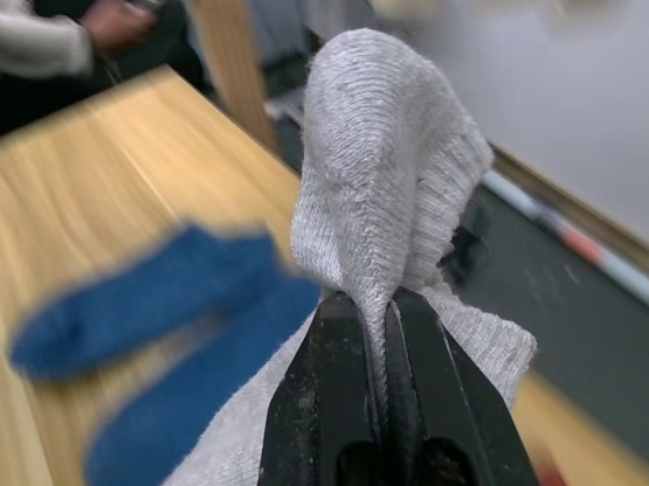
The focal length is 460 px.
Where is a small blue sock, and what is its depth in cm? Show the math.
Position in the image: (201, 271)
Opposite edges: (14, 344), (273, 246)
Apparent span = √((273 − 14)² + (344 − 246)²) = 277 px
True span ≈ 16.9 cm
Depth = focal length × true span / apparent span = 460 × 16.9 / 277 = 28.1 cm
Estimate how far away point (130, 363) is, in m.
0.28
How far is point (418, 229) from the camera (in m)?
0.10
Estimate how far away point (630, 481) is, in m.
0.22
